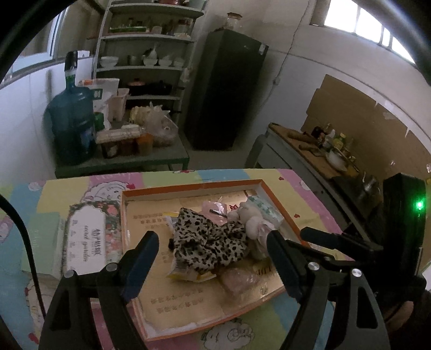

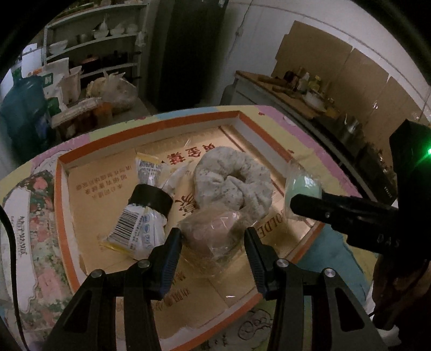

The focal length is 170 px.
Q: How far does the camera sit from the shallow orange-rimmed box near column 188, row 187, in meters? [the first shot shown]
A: Approximately 0.299 m.
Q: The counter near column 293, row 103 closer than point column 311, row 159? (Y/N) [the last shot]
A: N.
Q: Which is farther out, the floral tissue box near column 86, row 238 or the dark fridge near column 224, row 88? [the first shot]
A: The dark fridge.
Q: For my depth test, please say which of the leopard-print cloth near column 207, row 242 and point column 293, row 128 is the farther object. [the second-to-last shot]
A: Point column 293, row 128.
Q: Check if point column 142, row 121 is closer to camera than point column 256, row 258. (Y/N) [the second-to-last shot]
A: N.
